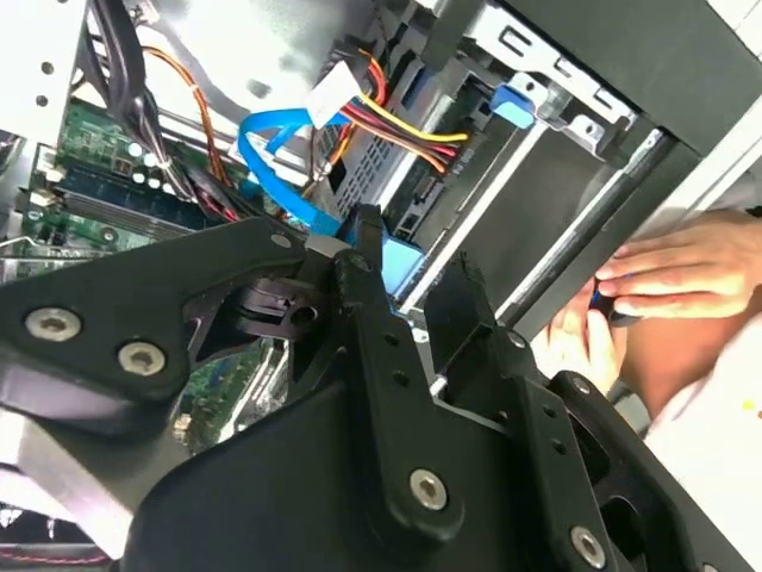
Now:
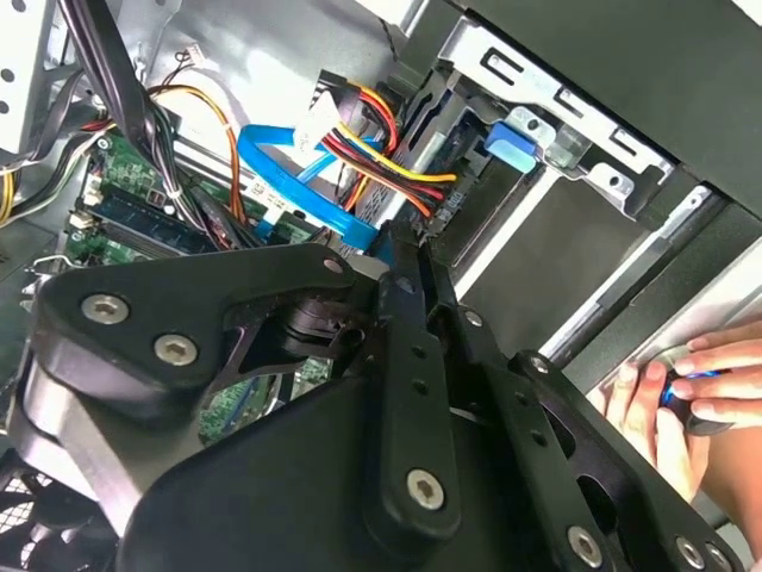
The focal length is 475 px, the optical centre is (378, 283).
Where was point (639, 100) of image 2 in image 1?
[619, 65]
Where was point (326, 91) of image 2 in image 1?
[341, 60]
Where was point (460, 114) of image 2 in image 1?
[464, 79]
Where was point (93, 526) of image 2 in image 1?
hidden
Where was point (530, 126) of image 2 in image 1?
[527, 88]
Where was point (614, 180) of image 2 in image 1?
[589, 128]
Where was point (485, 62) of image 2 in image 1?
[501, 38]
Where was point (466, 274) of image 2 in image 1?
[469, 216]
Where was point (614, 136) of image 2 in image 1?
[597, 94]
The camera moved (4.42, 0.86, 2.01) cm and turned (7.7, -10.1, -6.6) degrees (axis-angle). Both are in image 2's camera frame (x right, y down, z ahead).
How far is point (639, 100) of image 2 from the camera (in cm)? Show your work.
Match in image 1: (619, 65)
Lens distortion: small
Corrected for the turn = (619, 65) rotated by (-7.7, 10.1, 6.6) degrees = (742, 153)
Parallax in x = 742 − 639 = 103 px
Pixels from centre = 742 − 378 = 364 px
Depth = (focal length × move right − pixels from centre × move ahead) ÷ parallax = (475 × 4.42 − 364 × 2.01) ÷ 103 = (2099.5 − 731.64) ÷ 103 = 1367.86 ÷ 103 = 13.3 cm
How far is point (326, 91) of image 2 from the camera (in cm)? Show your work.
Match in image 1: (341, 60)
Lens distortion: small
Corrected for the turn = (341, 60) rotated by (-7.7, 10.1, 6.6) degrees = (446, 135)
Parallax in x = 446 − 326 = 120 px
Pixels from centre = 446 − 378 = 68 px
Depth = (focal length × move right − pixels from centre × move ahead) ÷ parallax = (475 × 4.42 − 68 × 2.01) ÷ 120 = (2099.5 − 136.68) ÷ 120 = 1962.82 ÷ 120 = 16.4 cm
